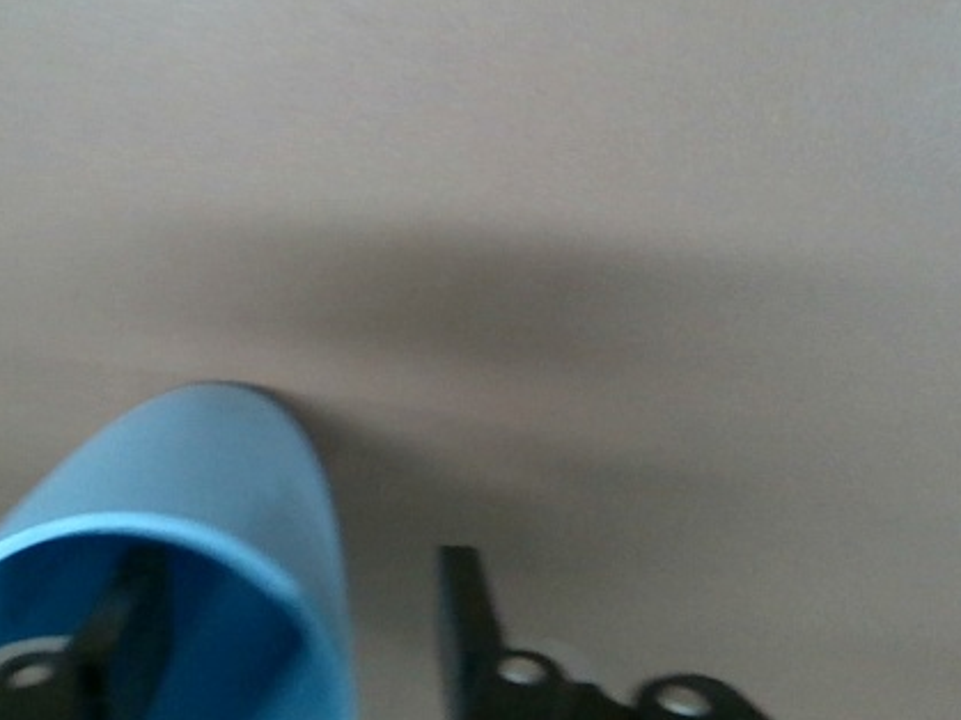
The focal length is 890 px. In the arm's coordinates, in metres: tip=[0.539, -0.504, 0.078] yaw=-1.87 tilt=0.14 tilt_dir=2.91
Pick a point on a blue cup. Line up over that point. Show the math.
Blue cup: pixel (207, 471)
Spot straight below the gripper: (305, 529)
Offset right in the picture ≈ -0.019 m
Offset up in the picture ≈ 0.017 m
Picture right, in the arm's axes = (cos(yaw), sin(yaw)) = (cos(-1.87), sin(-1.87)) = (-0.295, -0.956)
Picture up, in the arm's axes = (-sin(yaw), cos(yaw)) = (0.956, -0.295)
Move = offset right × picture right + offset up × picture up = -0.019 × (-0.295, -0.956) + 0.017 × (0.956, -0.295) = (0.022, 0.013) m
Target = tip + move = (0.539, -0.504) + (0.022, 0.013) = (0.561, -0.491) m
Length of the move = √(0.022² + 0.013²) = 0.026 m
Lined up already (within 0.02 m)? 0.026 ≥ 0.02, so no
